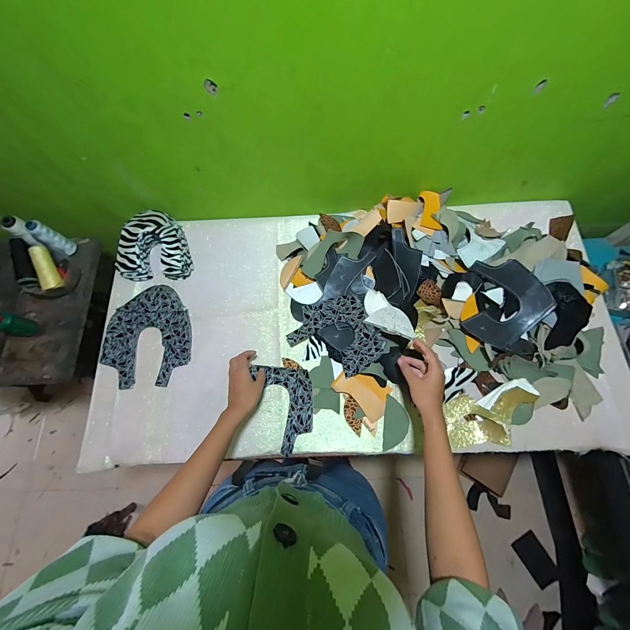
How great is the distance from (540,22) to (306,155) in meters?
0.407

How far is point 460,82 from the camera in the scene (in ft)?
1.588

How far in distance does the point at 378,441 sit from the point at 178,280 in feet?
2.031

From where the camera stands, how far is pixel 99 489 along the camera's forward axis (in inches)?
48.86

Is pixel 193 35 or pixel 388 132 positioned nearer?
pixel 193 35

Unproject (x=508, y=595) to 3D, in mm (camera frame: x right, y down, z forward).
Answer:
(737, 1070, 1103)

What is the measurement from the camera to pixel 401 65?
456mm

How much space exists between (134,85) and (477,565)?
0.845 meters

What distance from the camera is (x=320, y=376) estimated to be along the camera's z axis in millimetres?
658

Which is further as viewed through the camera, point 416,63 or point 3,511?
point 3,511

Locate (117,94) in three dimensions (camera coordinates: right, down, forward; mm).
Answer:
(-335, -375, 491)

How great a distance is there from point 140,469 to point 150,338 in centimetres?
99.0

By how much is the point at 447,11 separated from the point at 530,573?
5.741 feet

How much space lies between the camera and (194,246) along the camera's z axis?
774 mm

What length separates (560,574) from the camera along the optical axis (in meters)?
1.131

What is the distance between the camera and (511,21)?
0.411 metres

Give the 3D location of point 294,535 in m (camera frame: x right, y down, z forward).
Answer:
(-0.019, 0.202, 0.265)

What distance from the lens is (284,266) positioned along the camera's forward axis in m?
0.746

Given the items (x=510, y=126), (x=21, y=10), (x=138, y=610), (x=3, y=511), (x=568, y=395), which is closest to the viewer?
(x=138, y=610)

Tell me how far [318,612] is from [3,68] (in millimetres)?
810

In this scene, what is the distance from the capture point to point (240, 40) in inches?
16.74

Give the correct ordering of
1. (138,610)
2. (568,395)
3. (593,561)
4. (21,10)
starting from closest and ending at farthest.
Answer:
(138,610) < (21,10) < (568,395) < (593,561)

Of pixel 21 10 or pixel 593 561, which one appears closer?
pixel 21 10
